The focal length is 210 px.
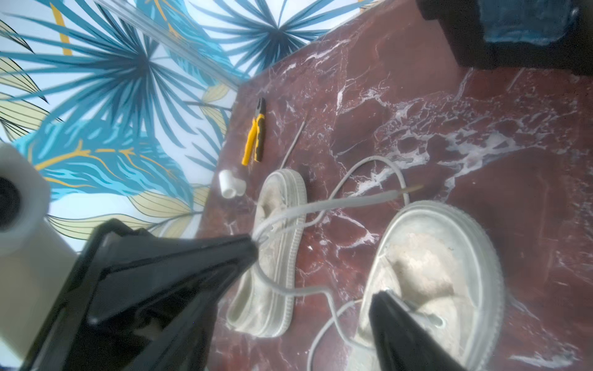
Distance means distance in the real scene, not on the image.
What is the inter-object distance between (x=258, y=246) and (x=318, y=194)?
22.9 cm

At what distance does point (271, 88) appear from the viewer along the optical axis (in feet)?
1.852

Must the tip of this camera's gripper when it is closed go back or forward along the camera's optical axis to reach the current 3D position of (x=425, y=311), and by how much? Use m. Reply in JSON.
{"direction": "forward", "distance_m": 0.076}

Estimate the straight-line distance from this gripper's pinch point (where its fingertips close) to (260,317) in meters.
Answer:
0.239

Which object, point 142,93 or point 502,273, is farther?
point 142,93

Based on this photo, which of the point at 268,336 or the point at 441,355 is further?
the point at 268,336

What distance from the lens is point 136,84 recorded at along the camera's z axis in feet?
1.961

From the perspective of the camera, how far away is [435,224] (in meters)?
0.179

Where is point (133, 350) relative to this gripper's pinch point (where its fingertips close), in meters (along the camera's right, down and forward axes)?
(-0.088, 0.036, 0.020)

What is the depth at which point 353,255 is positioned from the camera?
27.8 cm

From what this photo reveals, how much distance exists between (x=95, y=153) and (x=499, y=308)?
793 mm

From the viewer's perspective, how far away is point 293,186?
13.65 inches

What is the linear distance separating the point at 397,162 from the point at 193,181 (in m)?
0.654

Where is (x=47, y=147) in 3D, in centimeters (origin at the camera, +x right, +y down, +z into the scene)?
(-57.3, -7.6, 48.8)

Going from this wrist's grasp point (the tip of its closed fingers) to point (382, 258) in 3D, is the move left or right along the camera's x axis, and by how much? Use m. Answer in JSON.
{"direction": "right", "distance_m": 0.090}

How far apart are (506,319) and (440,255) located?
0.070 m

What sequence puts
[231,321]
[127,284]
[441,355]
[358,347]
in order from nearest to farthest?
1. [441,355]
2. [127,284]
3. [358,347]
4. [231,321]

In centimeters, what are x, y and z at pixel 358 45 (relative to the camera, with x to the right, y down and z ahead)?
(12.1, -23.0, 37.4)

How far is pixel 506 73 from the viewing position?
0.213 metres

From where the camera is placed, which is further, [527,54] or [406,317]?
[527,54]

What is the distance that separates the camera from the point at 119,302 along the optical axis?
101 mm

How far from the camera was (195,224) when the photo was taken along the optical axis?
728 mm

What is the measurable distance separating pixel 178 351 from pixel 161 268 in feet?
0.193

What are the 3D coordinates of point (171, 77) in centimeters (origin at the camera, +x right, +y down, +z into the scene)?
(-37.8, -31.1, 66.0)

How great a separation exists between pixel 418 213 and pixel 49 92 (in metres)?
0.778

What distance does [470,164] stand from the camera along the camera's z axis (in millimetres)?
215

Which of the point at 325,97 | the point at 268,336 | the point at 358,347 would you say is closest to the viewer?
the point at 358,347
